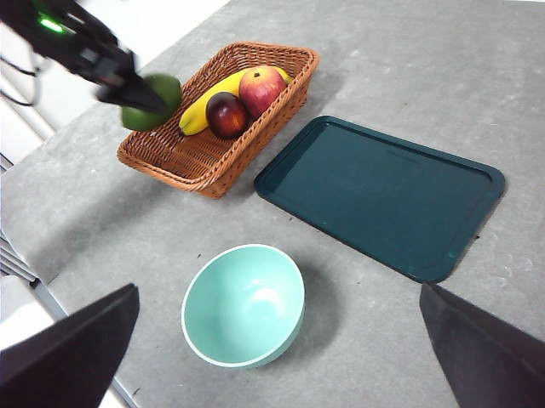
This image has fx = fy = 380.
Input: If I want the fingers aimed exactly at the bowl near (243,306), how do I shift them without going forward?
Output: left 3.9 centimeters, down 17.6 centimeters
Input: how far r the fingers from the dark tray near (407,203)
Output: 34.2 centimeters
Input: How far away along the pointing direction is the bowl near (243,306) from the gripper fingertips?
Output: 23.3 centimeters
